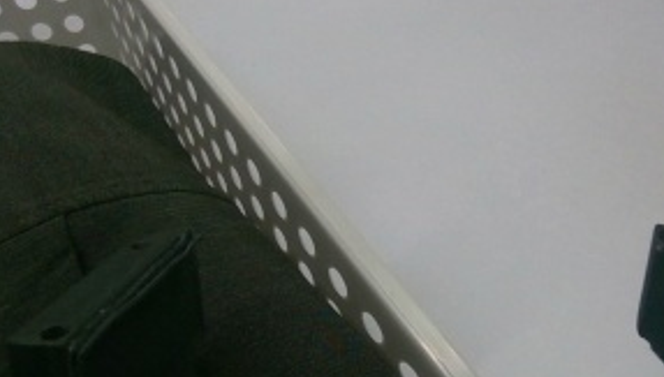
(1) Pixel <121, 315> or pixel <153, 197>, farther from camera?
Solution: Pixel <153, 197> is further.
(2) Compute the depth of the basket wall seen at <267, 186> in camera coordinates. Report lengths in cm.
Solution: Somewhere near 15.0 centimetres.
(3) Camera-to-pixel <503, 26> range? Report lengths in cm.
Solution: Close to 33.4 centimetres.
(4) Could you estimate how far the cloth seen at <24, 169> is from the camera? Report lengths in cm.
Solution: I'd say 15.8 centimetres.
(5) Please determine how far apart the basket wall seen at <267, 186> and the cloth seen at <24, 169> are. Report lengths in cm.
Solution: approx 7.4 centimetres
